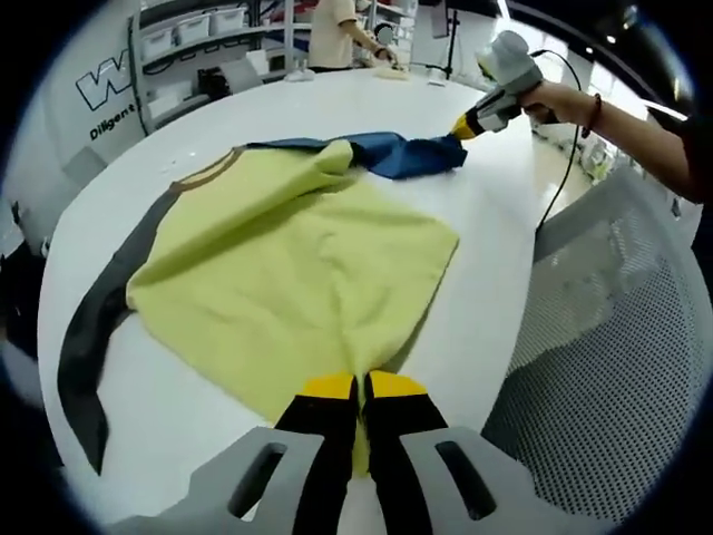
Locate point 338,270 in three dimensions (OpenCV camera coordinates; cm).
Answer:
(-1.8, 0.2, 18.2)

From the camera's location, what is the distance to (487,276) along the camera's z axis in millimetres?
195

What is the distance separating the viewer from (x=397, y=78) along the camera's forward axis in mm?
926

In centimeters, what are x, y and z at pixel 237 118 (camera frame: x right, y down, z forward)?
(-31.8, -38.2, 45.7)

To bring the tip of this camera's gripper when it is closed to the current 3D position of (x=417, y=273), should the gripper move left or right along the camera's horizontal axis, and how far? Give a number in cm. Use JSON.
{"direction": "right", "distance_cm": 4.6}

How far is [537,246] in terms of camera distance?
0.787ft

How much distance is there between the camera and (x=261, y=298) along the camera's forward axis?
16.7 centimetres

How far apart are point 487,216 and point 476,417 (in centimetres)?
21.7

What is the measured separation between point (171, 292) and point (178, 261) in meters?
0.031

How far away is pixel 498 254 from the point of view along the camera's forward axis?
21.2 centimetres

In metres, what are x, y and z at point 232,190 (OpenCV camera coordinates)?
(-0.160, -0.096, 0.249)

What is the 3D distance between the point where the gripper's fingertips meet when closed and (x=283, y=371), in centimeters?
5.2

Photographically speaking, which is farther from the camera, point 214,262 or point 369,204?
point 369,204

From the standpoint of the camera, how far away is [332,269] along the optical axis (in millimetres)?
183

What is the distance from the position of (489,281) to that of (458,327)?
5.9cm

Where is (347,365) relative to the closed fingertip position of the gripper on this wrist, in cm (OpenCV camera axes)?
(-0.6, 0.6, 0.5)

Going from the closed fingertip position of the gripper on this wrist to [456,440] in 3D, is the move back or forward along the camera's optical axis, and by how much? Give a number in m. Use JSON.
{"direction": "back", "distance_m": 0.072}

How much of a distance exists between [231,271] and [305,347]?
0.094m

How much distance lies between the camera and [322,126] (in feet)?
1.264

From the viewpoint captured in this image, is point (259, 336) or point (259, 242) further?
point (259, 242)

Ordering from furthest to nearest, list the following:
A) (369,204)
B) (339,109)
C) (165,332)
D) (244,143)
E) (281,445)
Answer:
(339,109), (244,143), (369,204), (165,332), (281,445)

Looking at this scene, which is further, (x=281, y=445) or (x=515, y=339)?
(x=515, y=339)

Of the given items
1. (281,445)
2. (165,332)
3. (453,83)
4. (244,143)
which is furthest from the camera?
(453,83)

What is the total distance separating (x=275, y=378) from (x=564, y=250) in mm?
319

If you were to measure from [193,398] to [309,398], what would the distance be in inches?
4.53

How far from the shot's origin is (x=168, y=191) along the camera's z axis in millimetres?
251

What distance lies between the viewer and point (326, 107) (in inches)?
18.81
